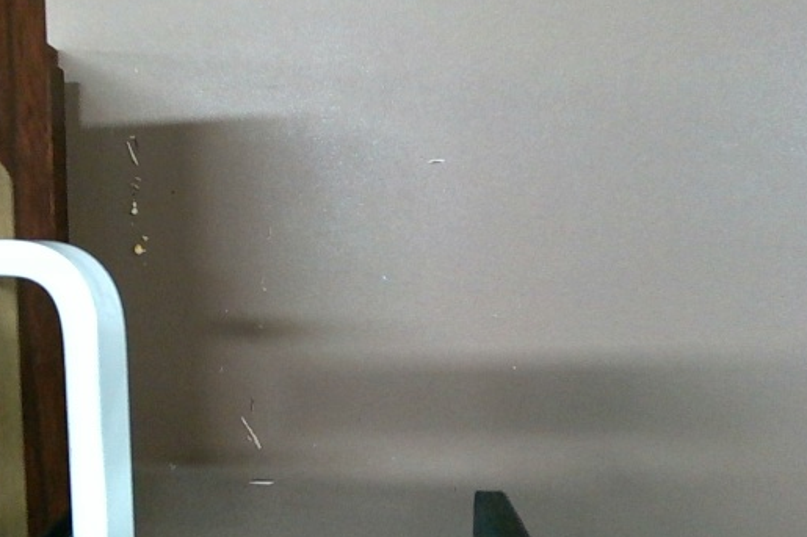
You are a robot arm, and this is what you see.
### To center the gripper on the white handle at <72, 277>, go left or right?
Left, no doubt.

